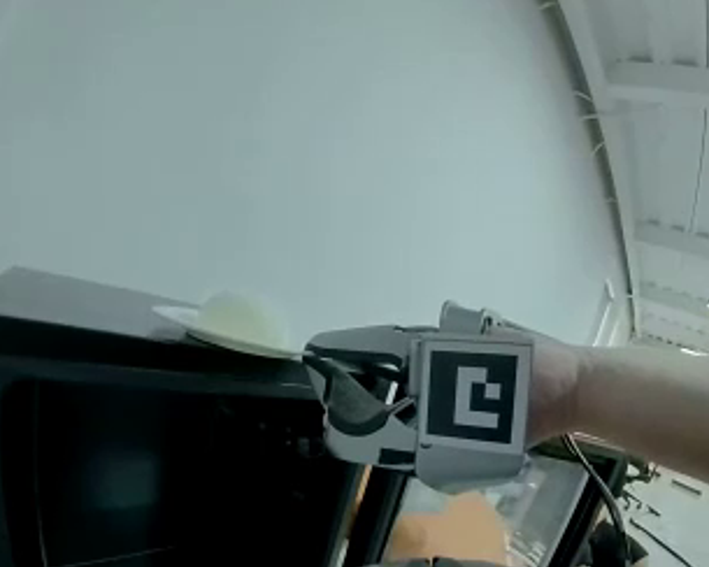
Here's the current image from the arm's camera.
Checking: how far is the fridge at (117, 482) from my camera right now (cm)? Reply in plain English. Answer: 43.7 centimeters.
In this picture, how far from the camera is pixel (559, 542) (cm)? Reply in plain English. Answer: Close to 37.5 centimeters.
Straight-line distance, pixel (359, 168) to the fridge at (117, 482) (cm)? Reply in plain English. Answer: 88.7 centimeters or so.
